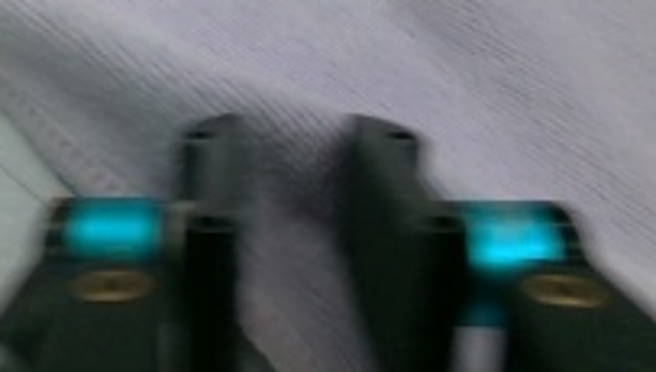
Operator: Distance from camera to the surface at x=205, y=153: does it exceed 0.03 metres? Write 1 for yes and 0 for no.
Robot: 1
